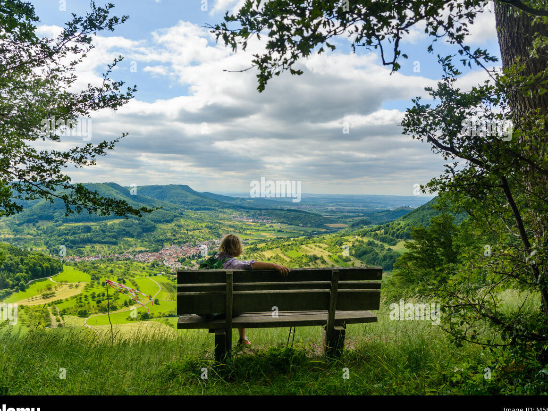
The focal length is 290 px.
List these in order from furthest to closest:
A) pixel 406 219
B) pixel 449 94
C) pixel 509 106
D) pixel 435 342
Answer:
pixel 406 219
pixel 435 342
pixel 509 106
pixel 449 94

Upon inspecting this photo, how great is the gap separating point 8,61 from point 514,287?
7307mm

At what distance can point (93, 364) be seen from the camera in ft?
10.9

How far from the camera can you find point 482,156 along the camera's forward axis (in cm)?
239

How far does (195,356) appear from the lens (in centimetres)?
354

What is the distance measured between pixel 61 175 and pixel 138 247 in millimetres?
80147

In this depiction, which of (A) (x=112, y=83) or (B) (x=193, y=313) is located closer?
(B) (x=193, y=313)

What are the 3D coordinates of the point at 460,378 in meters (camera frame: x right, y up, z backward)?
(1.71, -1.59, -2.60)

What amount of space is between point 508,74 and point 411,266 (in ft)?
56.6

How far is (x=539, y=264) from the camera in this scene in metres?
2.24

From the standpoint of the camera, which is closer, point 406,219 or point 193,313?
point 193,313

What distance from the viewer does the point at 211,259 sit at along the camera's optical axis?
3.97 metres

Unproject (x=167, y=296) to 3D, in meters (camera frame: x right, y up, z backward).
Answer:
(-19.60, -16.77, -52.93)

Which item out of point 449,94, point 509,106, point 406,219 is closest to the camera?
point 449,94

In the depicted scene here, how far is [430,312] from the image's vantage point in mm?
2987

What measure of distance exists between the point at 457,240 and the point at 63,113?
17188 millimetres

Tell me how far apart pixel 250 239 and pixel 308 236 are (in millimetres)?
14395

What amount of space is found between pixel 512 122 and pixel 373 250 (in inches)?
1577

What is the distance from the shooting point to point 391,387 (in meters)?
2.72

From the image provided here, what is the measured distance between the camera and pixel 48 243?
2853 inches

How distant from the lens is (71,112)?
209 inches

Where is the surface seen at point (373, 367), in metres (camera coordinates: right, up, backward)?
(1.13, -1.83, -3.21)

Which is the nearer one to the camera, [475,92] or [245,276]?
[475,92]
